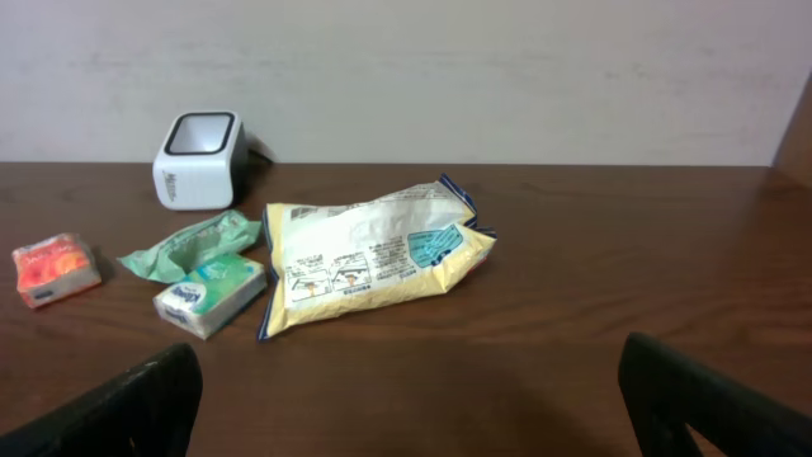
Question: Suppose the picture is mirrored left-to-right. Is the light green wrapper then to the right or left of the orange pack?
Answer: Left

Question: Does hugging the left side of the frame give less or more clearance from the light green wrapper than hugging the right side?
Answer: Less

